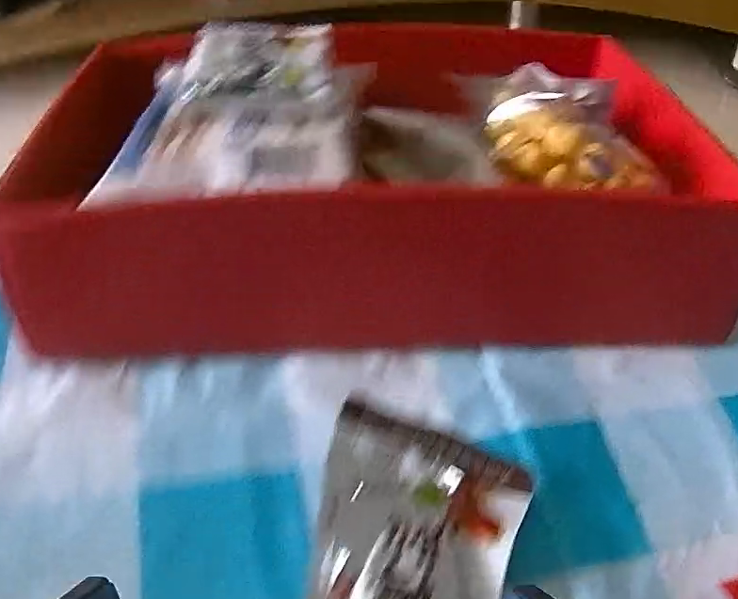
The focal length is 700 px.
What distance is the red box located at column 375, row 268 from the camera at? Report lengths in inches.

9.3 in.

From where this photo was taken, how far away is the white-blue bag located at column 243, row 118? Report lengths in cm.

25.9 cm.

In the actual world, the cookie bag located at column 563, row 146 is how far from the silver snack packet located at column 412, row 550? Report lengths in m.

0.171 m.

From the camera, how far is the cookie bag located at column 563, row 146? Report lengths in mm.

274 mm.

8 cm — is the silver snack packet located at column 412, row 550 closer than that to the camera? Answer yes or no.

No.

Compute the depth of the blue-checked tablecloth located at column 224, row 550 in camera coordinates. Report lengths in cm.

20.3 cm.

